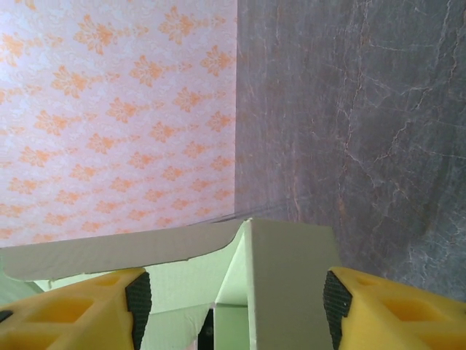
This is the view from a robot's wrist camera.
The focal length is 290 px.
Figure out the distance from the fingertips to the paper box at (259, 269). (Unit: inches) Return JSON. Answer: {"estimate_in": 0.8}
